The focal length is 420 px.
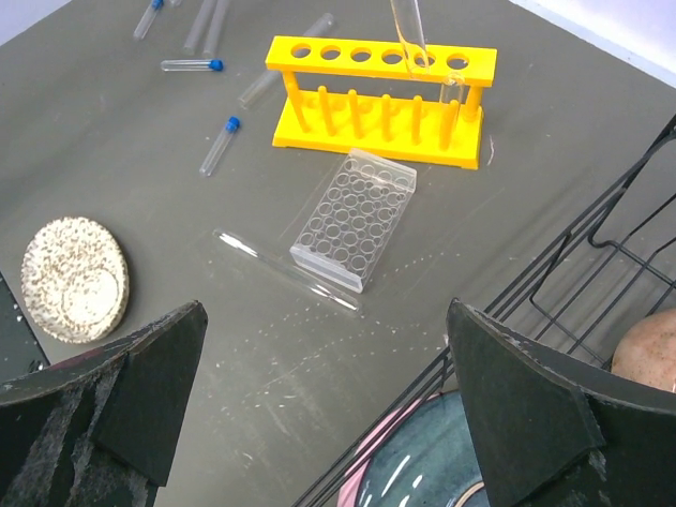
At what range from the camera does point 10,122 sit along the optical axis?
0.58 m

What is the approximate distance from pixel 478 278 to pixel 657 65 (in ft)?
1.14

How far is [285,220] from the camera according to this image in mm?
463

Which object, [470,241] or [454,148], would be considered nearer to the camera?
[470,241]

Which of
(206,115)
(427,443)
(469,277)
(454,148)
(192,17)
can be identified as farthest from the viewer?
(192,17)

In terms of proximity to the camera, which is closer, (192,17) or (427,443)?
(427,443)

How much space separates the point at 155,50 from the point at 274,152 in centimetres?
27.1

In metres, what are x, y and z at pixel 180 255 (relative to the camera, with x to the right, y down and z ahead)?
(-0.174, 0.002, 0.461)

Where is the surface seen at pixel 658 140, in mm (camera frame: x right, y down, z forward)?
(216, -76, 281)

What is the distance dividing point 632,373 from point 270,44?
557 mm

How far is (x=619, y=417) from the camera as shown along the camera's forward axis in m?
0.06

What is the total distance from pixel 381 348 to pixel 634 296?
238 mm

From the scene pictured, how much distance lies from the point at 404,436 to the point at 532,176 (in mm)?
304

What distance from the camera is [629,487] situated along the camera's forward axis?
0.06m

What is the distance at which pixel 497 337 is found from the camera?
0.355 ft

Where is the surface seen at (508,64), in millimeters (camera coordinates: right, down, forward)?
(208, -230, 511)

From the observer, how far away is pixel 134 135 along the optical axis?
53.9 cm

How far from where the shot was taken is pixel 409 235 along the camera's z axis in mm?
438

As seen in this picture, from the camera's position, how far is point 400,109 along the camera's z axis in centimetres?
48.6

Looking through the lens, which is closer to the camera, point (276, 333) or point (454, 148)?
point (276, 333)

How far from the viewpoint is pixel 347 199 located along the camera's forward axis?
0.43 metres

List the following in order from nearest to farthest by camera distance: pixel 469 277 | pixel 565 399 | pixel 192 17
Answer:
pixel 565 399, pixel 469 277, pixel 192 17

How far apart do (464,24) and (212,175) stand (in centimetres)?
37.9
